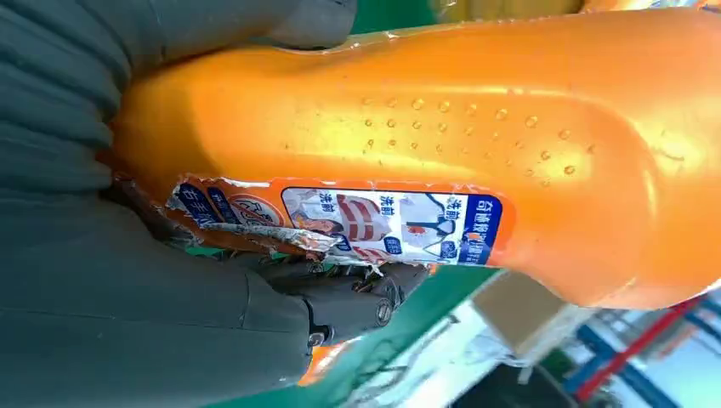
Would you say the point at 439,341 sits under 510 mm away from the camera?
Nope.
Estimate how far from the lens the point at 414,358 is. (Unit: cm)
72.5 cm.
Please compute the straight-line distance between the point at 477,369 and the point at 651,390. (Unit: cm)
139.7 cm.
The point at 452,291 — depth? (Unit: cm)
66.0 cm.
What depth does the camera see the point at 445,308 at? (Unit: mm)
687 mm.
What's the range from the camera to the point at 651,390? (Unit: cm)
178.4 cm.
